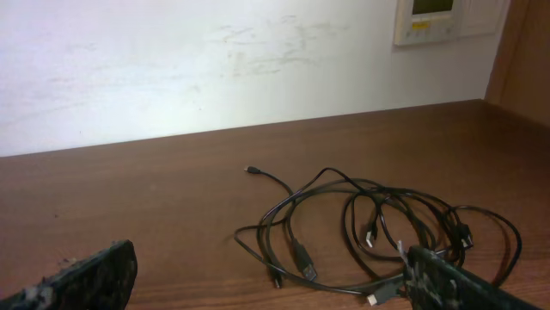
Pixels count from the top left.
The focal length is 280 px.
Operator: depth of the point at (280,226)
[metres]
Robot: 0.344 metres.
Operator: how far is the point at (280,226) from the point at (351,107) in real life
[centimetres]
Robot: 38.7 centimetres.
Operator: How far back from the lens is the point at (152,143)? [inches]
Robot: 23.4 inches.
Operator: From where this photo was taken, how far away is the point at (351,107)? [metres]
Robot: 0.633 metres.
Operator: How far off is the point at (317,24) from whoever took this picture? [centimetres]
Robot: 54.0 centimetres.
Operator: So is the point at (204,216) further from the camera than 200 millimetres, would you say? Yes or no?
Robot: Yes.
